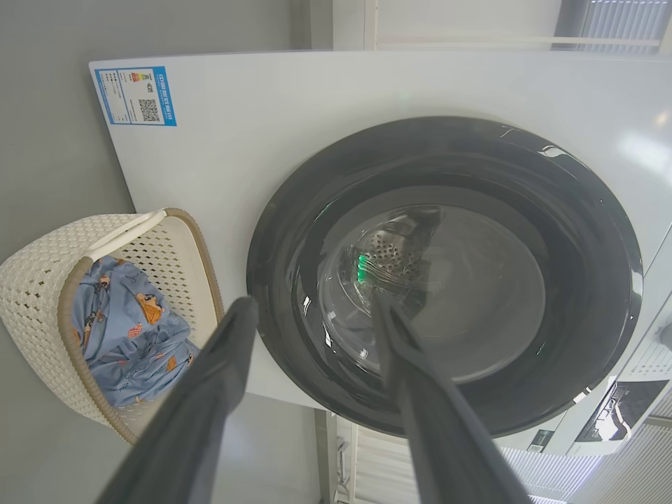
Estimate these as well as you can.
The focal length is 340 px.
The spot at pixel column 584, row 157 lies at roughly 334 mm from the camera.
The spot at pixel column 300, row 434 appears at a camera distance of 1532 mm.
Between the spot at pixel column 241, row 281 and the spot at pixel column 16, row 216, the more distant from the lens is the spot at pixel column 241, row 281.
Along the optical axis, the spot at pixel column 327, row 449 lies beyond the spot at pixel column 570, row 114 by 1400 mm.
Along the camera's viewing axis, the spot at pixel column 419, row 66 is 324 mm out.
